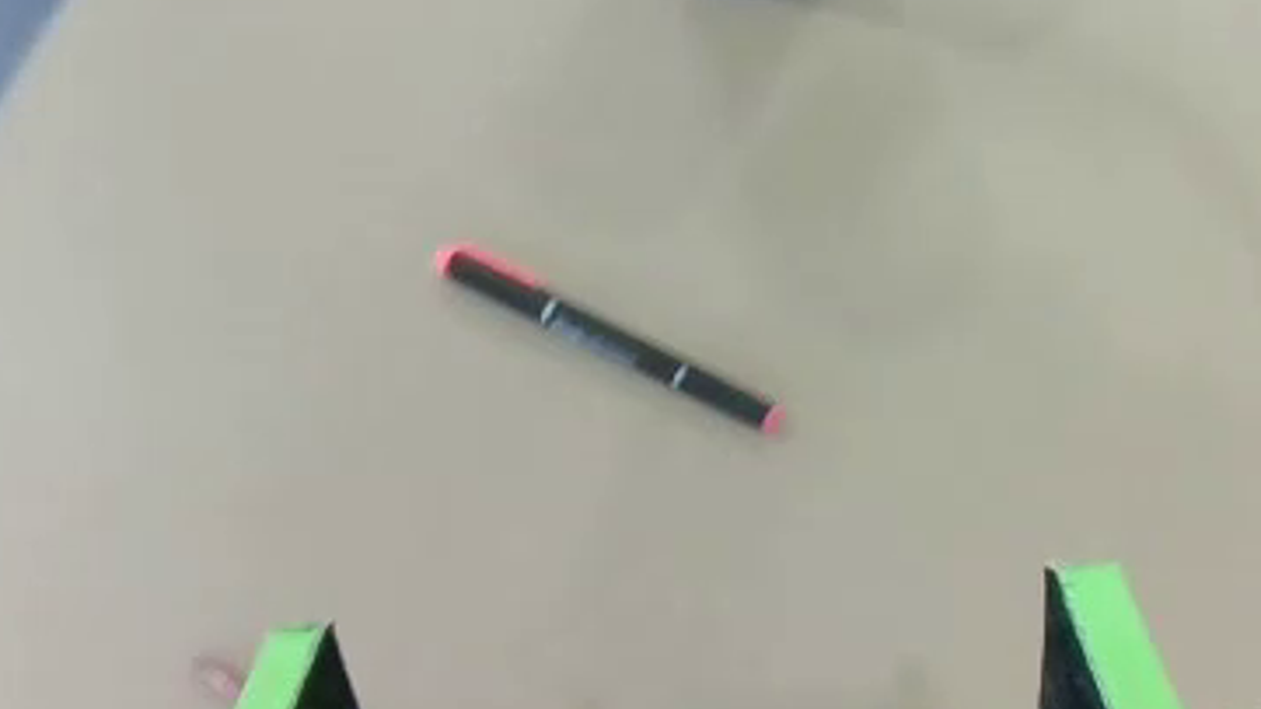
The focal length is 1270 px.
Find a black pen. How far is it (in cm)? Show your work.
Location: (469, 267)
Endpoints: (440, 251), (782, 428)
Apparent span = sqrt((782 - 440)^2 + (428 - 251)^2) = 385 px
True span ≈ 13.8 cm
Depth = focal length * true span / apparent span = 1270 * 13.8 / 385 = 45.5 cm
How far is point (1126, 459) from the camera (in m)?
0.40
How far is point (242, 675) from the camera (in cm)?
41.3
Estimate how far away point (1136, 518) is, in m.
0.40
